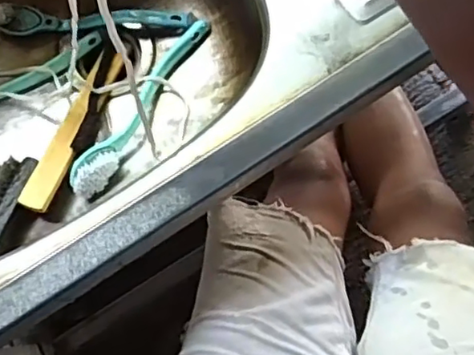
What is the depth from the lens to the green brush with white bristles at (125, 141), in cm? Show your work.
Opposite edges: (207, 21), (75, 196)
Actual size across the line of sight ≈ 24.2 cm
Size in the image = √((207 − 75)² + (196 − 21)²) = 219 px
Focal length ≈ 600 px
Depth = focal length × actual size / size in the image = 600 × 24.2 / 219 = 66.3 cm
